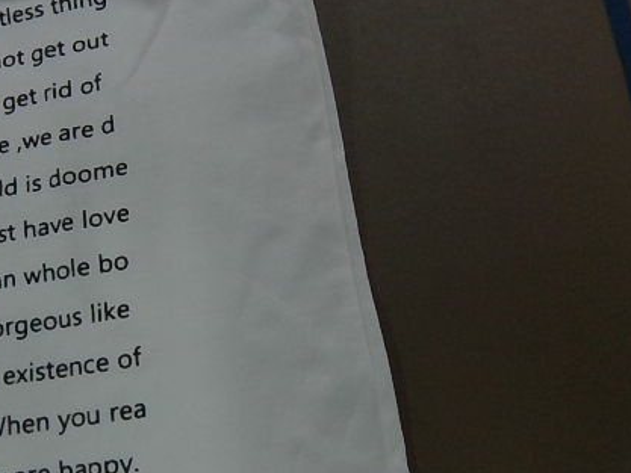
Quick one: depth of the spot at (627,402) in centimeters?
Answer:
28.6 centimeters.
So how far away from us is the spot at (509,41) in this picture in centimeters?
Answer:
32.2 centimeters.
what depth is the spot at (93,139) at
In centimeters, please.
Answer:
33.0 centimeters.
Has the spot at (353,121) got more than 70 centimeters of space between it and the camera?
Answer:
No.
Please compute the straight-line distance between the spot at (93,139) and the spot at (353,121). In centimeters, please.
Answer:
12.4 centimeters.
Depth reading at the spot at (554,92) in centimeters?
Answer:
31.5 centimeters.
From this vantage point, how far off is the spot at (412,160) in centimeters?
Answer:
31.4 centimeters.
